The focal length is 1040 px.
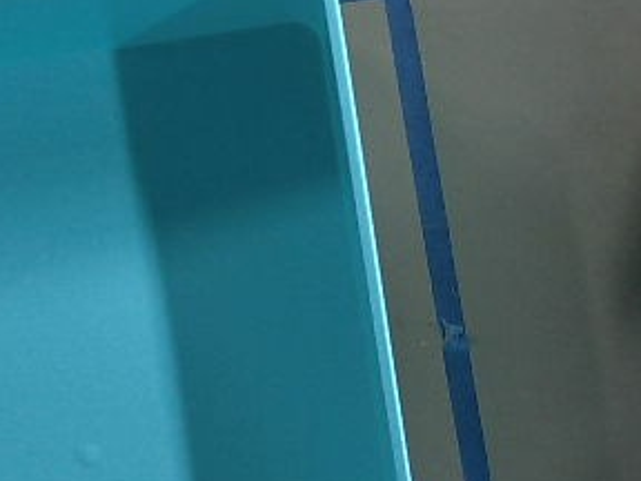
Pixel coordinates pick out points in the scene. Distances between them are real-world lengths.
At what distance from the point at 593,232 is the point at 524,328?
1.74 inches

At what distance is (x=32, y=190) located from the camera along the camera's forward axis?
0.396 meters

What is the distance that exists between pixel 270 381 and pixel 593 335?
4.80 inches

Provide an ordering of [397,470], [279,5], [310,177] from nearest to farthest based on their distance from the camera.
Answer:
[397,470] → [279,5] → [310,177]

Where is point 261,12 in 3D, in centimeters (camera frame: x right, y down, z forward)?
(-2.1, -8.2, 36.9)

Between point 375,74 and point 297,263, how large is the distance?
7.7cm

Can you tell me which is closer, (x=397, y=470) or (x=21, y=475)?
(x=397, y=470)

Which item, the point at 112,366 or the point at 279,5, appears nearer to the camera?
the point at 279,5

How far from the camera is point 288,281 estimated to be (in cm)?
39.1

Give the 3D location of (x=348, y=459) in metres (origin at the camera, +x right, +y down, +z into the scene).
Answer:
(0.011, 0.082, 0.392)

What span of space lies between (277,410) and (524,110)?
0.478 feet

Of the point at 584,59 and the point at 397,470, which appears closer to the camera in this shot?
the point at 397,470

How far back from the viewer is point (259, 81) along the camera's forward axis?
389mm

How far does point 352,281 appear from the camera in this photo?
389 millimetres

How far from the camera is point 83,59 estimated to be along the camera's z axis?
393mm

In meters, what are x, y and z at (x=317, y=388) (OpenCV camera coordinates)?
(-0.001, 0.055, 0.392)

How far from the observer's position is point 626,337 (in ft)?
1.262

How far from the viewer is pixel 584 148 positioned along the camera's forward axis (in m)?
0.383

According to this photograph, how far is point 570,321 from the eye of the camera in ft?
1.266

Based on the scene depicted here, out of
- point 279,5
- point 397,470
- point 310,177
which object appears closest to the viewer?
point 397,470

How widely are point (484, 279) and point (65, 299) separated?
0.516 ft

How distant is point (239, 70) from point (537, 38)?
113mm

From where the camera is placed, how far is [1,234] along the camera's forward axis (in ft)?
1.304
